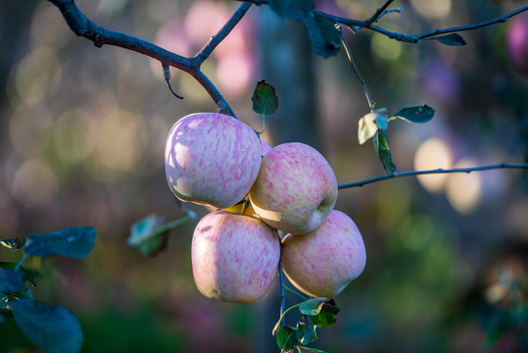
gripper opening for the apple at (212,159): 3.0 inches.
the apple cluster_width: 5.8 inches.
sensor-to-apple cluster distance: 25.2 inches.
